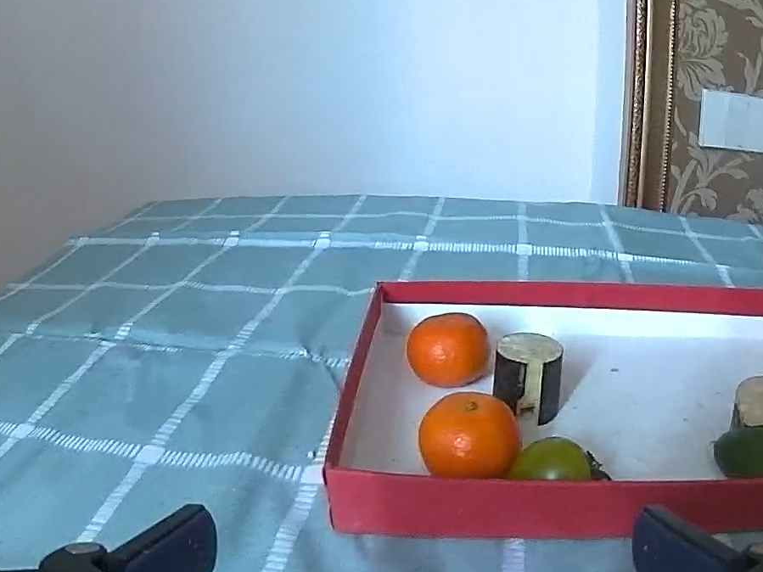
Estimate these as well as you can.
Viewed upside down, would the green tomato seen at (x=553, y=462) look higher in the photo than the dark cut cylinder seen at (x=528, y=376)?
yes

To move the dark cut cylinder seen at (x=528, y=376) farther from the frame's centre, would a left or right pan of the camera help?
left

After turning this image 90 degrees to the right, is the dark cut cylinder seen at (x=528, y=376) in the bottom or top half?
bottom

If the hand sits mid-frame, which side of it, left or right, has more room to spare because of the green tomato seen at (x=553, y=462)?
left

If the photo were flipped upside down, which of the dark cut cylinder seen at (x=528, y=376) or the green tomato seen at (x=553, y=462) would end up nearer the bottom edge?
the dark cut cylinder

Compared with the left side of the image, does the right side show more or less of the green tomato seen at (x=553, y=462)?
more

